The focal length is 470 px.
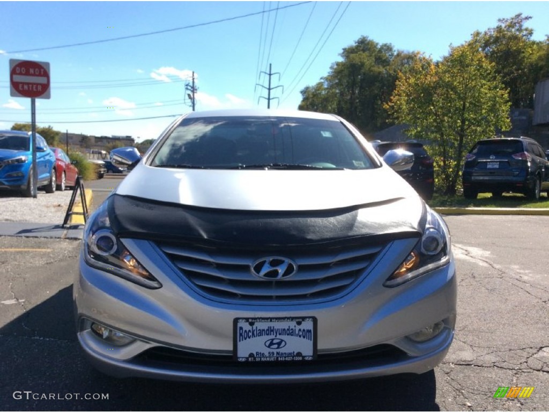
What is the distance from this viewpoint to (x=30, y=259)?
17.5 feet

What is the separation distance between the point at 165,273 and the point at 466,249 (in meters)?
5.21

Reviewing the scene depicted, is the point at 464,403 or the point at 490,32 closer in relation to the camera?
the point at 464,403

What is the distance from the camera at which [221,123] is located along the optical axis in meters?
3.87

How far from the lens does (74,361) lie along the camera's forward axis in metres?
2.91

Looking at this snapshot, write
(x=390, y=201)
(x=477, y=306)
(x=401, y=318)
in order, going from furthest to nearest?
(x=477, y=306) → (x=390, y=201) → (x=401, y=318)

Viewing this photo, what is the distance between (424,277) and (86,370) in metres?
2.01

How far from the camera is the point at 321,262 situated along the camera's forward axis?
216 cm

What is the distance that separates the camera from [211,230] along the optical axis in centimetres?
219

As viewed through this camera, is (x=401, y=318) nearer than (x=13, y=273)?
Yes

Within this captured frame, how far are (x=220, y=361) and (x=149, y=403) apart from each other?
0.60 m

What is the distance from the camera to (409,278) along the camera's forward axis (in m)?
2.21

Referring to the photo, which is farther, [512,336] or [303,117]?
[303,117]

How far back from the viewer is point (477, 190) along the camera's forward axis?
12375 millimetres

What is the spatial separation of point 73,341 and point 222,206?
5.54ft

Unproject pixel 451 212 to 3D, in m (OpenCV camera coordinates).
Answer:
(3.96, 0.15, 10.56)

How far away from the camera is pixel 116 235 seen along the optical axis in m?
2.25

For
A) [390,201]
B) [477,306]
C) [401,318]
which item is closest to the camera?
[401,318]

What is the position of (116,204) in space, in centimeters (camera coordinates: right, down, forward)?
(-85, -1, 252)

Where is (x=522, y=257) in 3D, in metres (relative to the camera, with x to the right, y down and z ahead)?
(3.13, 0.65, 5.94)

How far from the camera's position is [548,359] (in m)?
3.03

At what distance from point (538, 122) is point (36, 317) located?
33891mm

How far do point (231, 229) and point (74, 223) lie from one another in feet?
19.7
